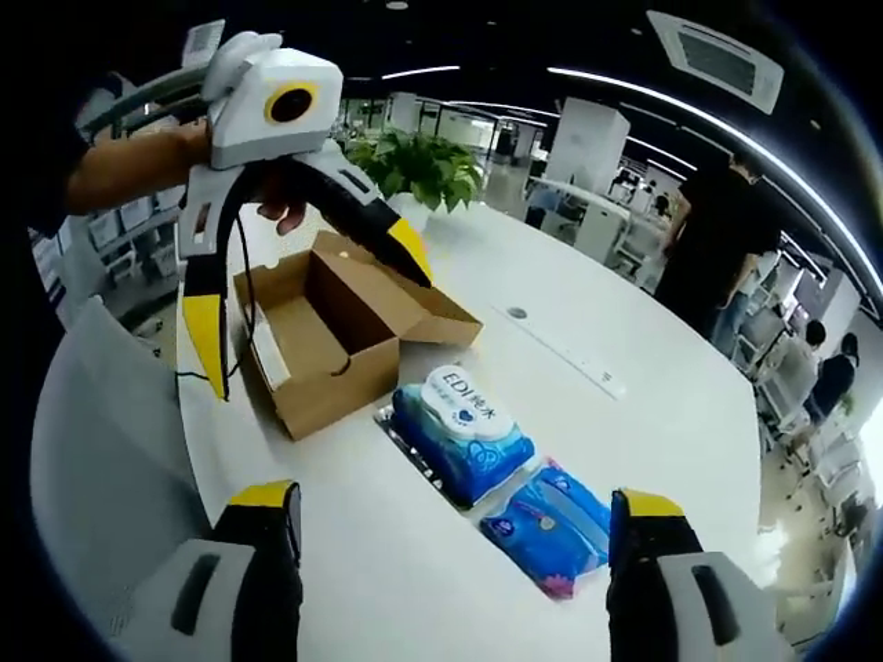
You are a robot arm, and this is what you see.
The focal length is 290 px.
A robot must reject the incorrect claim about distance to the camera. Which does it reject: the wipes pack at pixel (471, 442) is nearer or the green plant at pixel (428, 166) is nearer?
the green plant is nearer

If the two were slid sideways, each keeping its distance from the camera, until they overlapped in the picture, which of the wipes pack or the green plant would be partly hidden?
the green plant

